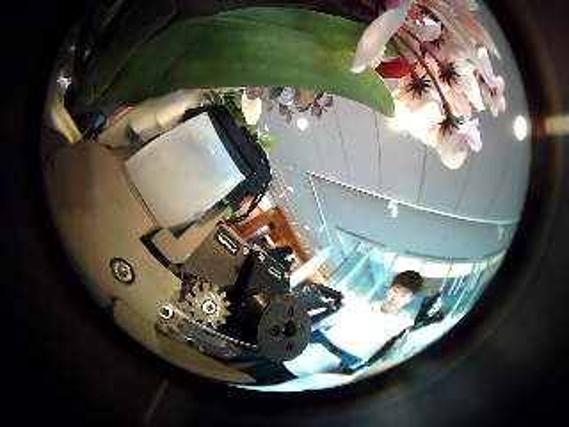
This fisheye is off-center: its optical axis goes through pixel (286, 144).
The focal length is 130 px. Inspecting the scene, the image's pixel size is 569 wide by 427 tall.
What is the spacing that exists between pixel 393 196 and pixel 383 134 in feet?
2.964

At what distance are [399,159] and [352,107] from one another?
0.839 m

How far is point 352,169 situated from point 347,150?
1.095ft

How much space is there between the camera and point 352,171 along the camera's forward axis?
1954 mm

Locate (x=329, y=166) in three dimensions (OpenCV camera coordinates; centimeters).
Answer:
(77.9, 39.6, 236.8)

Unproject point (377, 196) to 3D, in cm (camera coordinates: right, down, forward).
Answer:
(135.3, 77.5, 168.5)

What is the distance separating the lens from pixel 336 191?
2.464 metres

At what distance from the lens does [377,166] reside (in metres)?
1.545

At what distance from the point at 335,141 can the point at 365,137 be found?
21.08 inches

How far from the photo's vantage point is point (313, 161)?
2717 millimetres

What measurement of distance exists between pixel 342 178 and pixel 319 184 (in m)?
0.763

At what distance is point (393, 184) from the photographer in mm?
1409

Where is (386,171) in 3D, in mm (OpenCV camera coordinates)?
(1277, 347, 1456)

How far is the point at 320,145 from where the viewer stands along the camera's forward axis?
2349 mm

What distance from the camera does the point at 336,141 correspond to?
201.0 cm

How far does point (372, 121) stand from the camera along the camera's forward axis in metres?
1.406

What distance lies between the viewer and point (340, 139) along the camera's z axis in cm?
193.7
